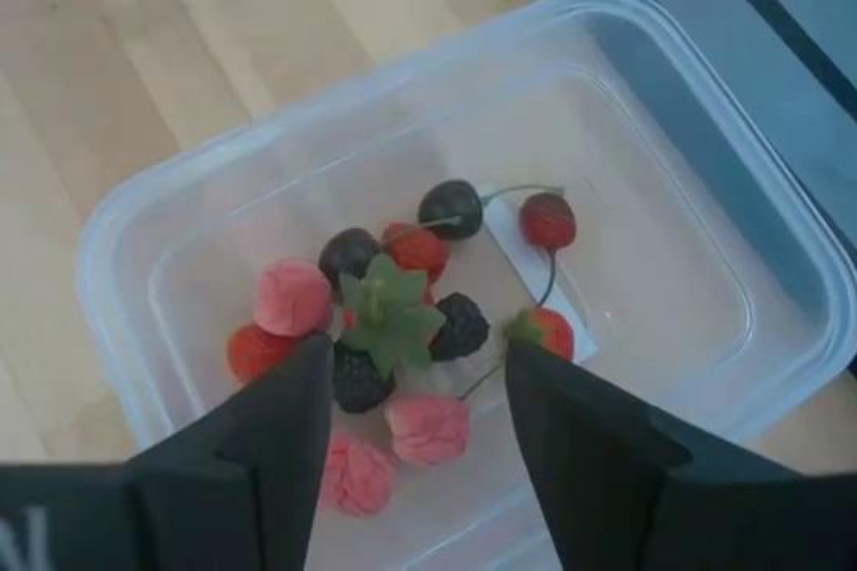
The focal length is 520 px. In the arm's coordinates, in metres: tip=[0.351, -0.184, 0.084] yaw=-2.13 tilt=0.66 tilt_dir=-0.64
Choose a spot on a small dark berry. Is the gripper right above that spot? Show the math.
Small dark berry: pixel (364, 389)
Going straight down, the gripper lands at: (393, 399)
Error right in the picture: about -0.011 m
Error up in the picture: about 0.003 m
Picture right, in the arm's axes = (cos(yaw), sin(yaw)) = (cos(-2.13), sin(-2.13)) = (-0.531, -0.848)
Picture up, in the arm's axes = (-sin(yaw), cos(yaw)) = (0.848, -0.531)
Move = error right * picture right + error up * picture up = -0.011 * (-0.531, -0.848) + 0.003 * (0.848, -0.531) = (0.008, 0.008) m
New position = tip + move = (0.351, -0.184) + (0.008, 0.008) = (0.359, -0.176) m
Length of the move = sqrt(0.008^2 + 0.008^2) = 0.011 m
Lined up (within 0.02 m)? 0.011 < 0.02, so yes
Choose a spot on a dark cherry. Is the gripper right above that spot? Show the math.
Dark cherry: pixel (451, 200)
Going straight down, the gripper lands at: (393, 399)
Error right in the picture: about 0.021 m
Error up in the picture: about 0.072 m
Picture right, in the arm's axes = (cos(yaw), sin(yaw)) = (cos(-2.13), sin(-2.13)) = (-0.531, -0.848)
Picture up, in the arm's axes = (-sin(yaw), cos(yaw)) = (0.848, -0.531)
Move = error right * picture right + error up * picture up = 0.021 * (-0.531, -0.848) + 0.072 * (0.848, -0.531) = (0.050, -0.056) m
New position = tip + move = (0.351, -0.184) + (0.050, -0.056) = (0.401, -0.240) m
Length of the move = sqrt(0.050^2 + (-0.056)^2) = 0.075 m
Lined up (within 0.02 m)? 0.075 >= 0.02, so no
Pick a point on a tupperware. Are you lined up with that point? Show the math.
Tupperware: pixel (572, 97)
Going straight down, the gripper lands at: (393, 399)
Error right in the picture: about 0.081 m
Error up in the picture: about 0.132 m
Picture right, in the arm's axes = (cos(yaw), sin(yaw)) = (cos(-2.13), sin(-2.13)) = (-0.531, -0.848)
Picture up, in the arm's axes = (-sin(yaw), cos(yaw)) = (0.848, -0.531)
Move = error right * picture right + error up * picture up = 0.081 * (-0.531, -0.848) + 0.132 * (0.848, -0.531) = (0.069, -0.139) m
New position = tip + move = (0.351, -0.184) + (0.069, -0.139) = (0.420, -0.323) m
Length of the move = sqrt(0.069^2 + (-0.139)^2) = 0.155 m
Lined up (within 0.02 m)? 0.155 >= 0.02, so no
